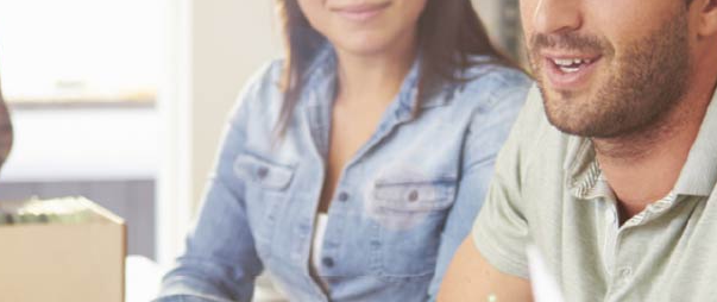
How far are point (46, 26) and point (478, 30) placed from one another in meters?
3.16

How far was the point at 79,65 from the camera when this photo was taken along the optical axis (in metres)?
5.05

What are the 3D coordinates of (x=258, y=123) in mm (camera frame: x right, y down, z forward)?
(-130, -37, 2152)

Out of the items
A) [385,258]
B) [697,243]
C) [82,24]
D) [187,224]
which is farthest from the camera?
[82,24]

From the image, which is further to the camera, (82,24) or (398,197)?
(82,24)

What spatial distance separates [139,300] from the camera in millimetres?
2057

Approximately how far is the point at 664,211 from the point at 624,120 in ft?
0.31

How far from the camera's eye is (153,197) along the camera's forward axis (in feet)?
15.2

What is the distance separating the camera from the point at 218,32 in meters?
3.93

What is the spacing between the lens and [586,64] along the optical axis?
1469 mm

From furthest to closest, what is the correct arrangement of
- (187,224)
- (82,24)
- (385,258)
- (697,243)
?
1. (82,24)
2. (187,224)
3. (385,258)
4. (697,243)

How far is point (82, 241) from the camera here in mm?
1941

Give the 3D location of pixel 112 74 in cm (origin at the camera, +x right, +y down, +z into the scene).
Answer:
(-75, -24, 507)

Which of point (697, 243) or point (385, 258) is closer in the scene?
point (697, 243)

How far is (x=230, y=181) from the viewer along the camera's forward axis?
213cm

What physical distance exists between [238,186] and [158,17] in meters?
2.01

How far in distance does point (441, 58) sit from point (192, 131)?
1.95 m

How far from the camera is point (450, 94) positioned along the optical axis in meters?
2.02

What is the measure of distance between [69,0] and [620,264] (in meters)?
3.83

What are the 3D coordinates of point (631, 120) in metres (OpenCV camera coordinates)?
(0.25, -0.03, 1.46)

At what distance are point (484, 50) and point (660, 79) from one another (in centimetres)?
64

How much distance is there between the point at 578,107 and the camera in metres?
1.48
